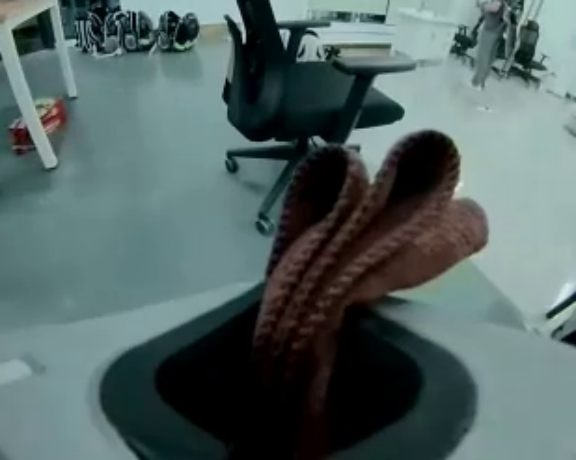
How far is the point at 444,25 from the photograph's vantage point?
2.924 m

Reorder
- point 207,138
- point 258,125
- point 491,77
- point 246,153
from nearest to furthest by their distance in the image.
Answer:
point 258,125 → point 246,153 → point 207,138 → point 491,77

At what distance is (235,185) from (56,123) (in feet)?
3.941

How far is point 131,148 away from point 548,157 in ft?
11.303

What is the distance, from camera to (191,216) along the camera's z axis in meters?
1.085

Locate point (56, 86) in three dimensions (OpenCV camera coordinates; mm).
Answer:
(-1910, -1023, 1715)

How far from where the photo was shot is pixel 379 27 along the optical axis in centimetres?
360.9

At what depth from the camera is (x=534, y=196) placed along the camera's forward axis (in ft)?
5.652

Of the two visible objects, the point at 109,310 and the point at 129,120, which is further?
the point at 129,120

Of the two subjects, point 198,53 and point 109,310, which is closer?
point 109,310

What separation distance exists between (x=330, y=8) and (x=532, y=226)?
3706mm

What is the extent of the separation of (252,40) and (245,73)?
10.3 centimetres

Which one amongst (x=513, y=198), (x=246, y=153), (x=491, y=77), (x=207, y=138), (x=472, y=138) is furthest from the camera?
(x=491, y=77)

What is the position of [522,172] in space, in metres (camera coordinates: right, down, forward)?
(1.942, -0.358, 1.900)

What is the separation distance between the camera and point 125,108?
5.121ft

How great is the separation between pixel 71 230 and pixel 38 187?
37.8 centimetres

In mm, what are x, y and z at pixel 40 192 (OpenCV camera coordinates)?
(-1129, -96, 1062)

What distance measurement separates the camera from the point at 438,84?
115.94 inches

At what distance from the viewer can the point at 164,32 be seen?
2.194 metres

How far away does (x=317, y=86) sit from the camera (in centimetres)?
84.5

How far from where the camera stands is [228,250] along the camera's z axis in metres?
1.008

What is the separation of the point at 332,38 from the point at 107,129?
3.419 meters

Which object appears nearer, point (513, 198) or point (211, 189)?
point (211, 189)
